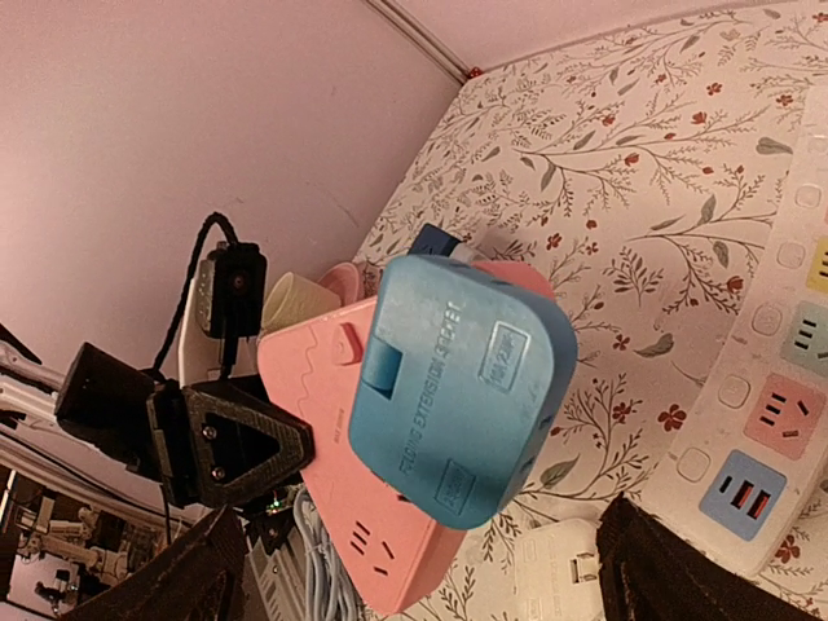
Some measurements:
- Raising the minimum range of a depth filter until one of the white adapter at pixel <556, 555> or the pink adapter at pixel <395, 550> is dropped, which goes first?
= the pink adapter
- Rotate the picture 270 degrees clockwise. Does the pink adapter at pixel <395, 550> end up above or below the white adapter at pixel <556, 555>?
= below
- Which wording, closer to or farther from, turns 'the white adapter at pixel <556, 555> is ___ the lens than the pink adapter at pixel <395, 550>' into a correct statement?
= farther from
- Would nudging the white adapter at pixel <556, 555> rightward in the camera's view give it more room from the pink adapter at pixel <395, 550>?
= yes
